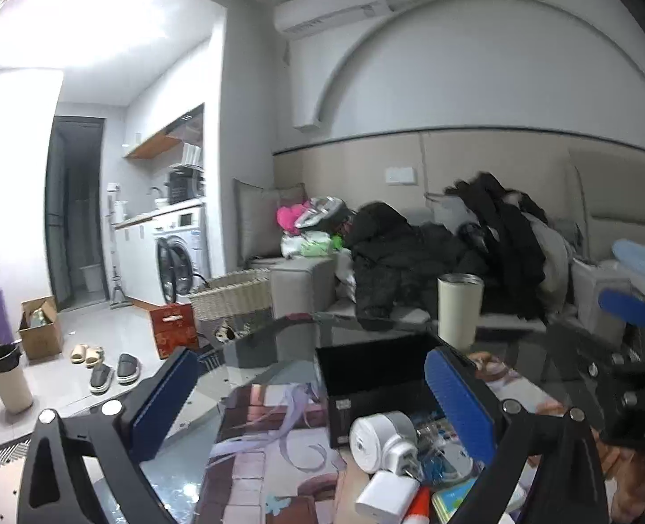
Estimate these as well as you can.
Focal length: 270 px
How far from the camera would you say the point at (192,123) is? No need to be exact.
6 feet.

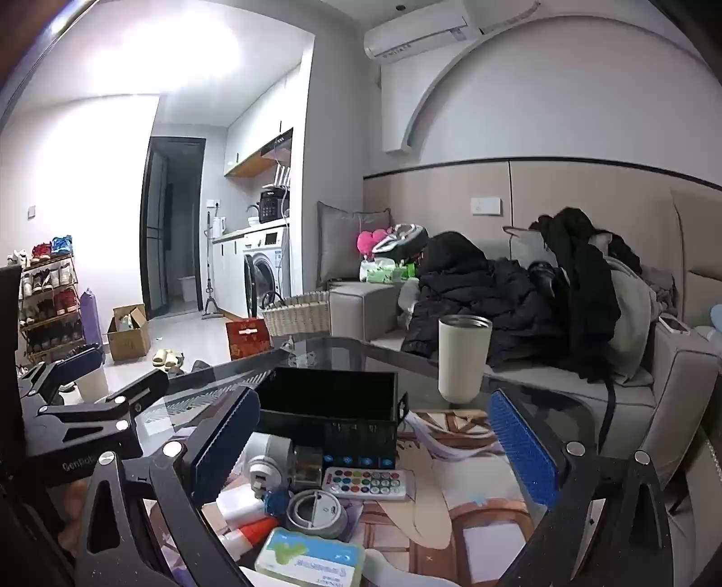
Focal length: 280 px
How far from the camera would you say the point at (254,171) is? No need to be exact.
9 feet.

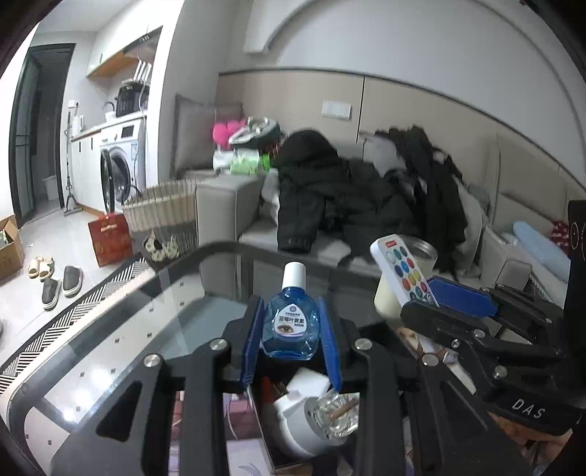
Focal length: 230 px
How far from the camera would you say the point at (410,339) is? No need to be exact.
1 foot.

